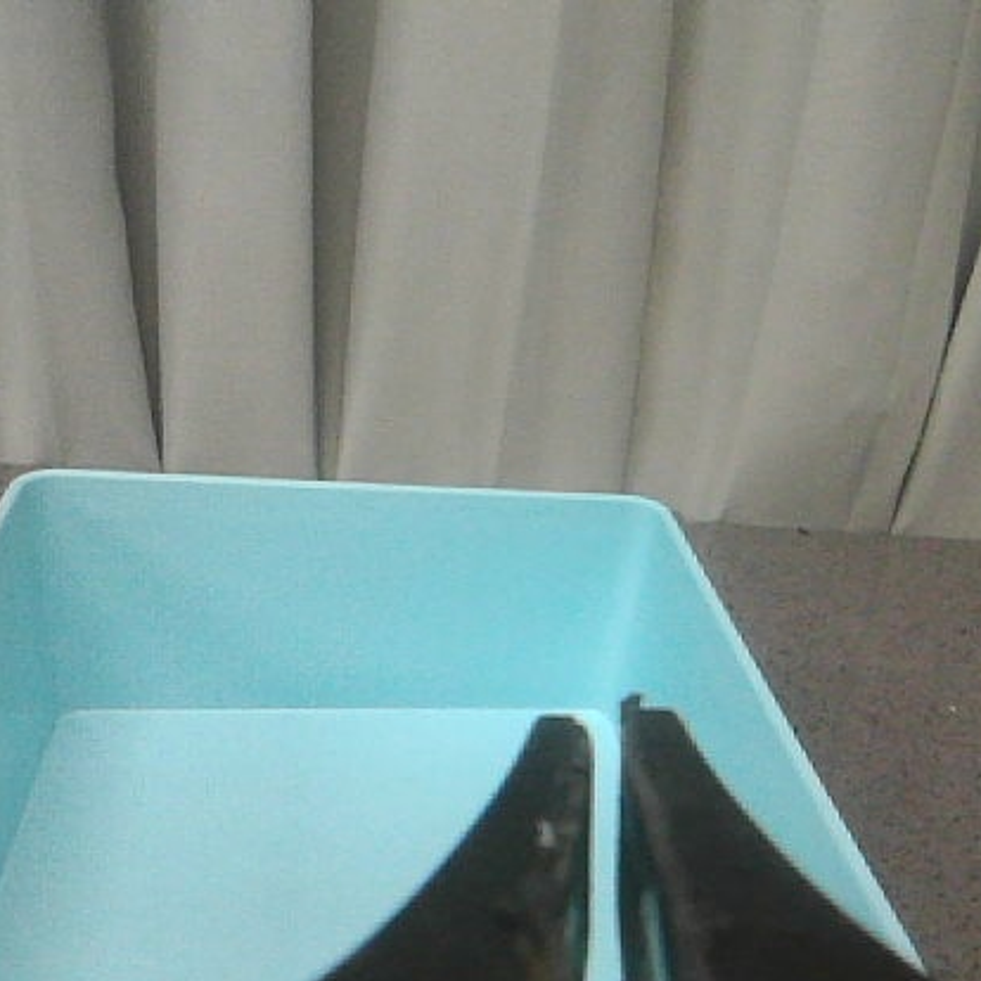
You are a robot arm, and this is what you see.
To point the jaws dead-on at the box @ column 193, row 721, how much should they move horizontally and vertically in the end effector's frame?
Left by 15.2 cm and down by 15.6 cm
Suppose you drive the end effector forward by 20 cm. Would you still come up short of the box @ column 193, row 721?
Yes
